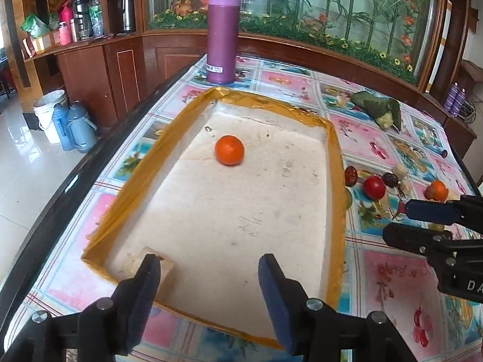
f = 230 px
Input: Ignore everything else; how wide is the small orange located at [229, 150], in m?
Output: 0.033
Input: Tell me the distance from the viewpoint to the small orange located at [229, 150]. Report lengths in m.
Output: 0.252
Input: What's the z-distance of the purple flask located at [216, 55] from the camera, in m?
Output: 0.395
